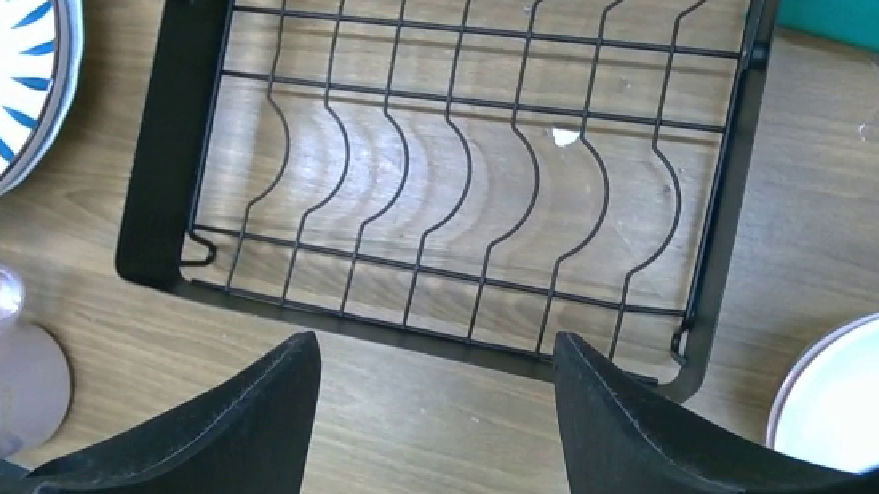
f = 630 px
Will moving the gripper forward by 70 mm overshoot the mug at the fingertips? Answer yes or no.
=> No
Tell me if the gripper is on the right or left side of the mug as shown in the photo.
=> Right
